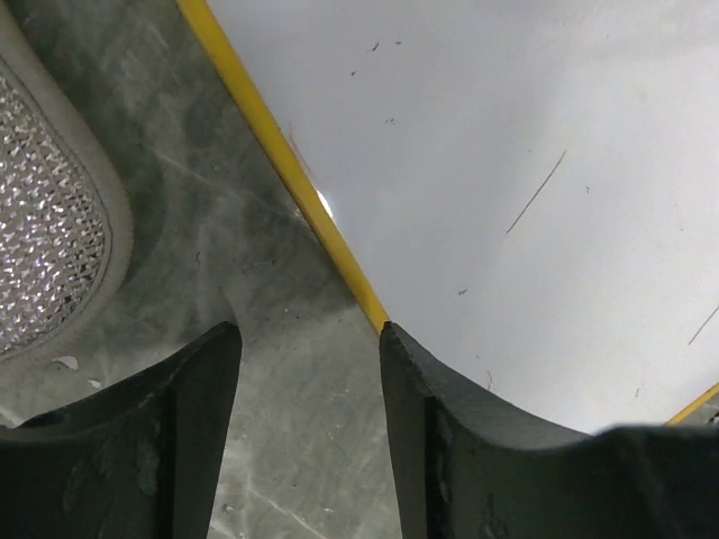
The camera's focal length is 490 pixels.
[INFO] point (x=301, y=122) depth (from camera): 5.3 inches
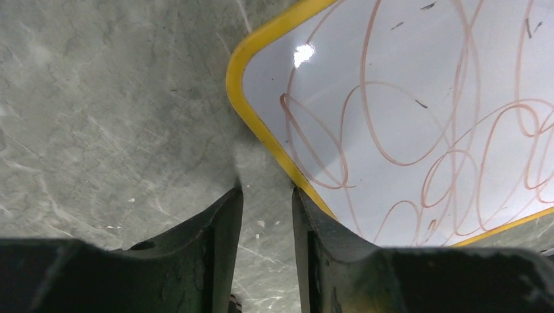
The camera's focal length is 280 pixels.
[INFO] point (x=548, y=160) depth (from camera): 6.4 inches
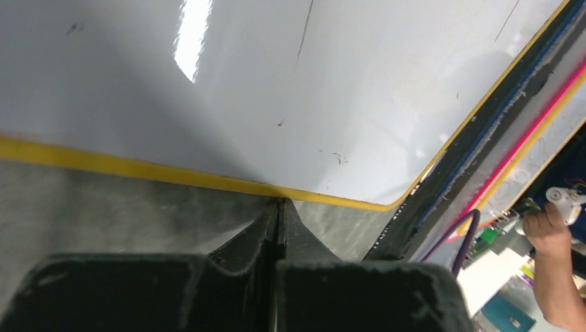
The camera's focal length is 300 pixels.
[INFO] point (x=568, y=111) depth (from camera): 16.1 inches
